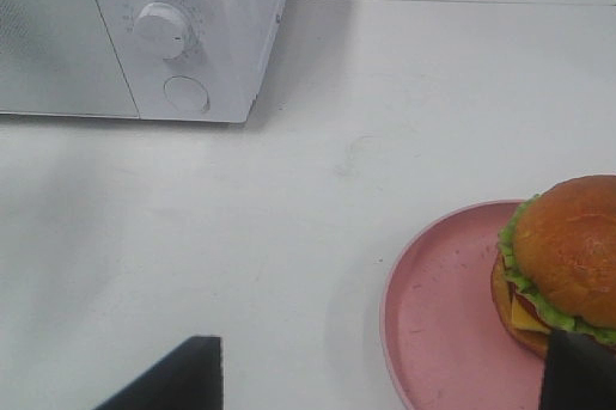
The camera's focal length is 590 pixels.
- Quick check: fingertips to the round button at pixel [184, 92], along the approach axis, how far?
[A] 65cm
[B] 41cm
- [B] 41cm
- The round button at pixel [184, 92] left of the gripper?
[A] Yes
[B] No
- [A] Yes
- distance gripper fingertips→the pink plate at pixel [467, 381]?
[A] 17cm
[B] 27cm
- [B] 27cm
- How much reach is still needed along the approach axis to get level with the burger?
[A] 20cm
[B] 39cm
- [A] 20cm
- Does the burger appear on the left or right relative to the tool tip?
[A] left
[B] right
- [B] right
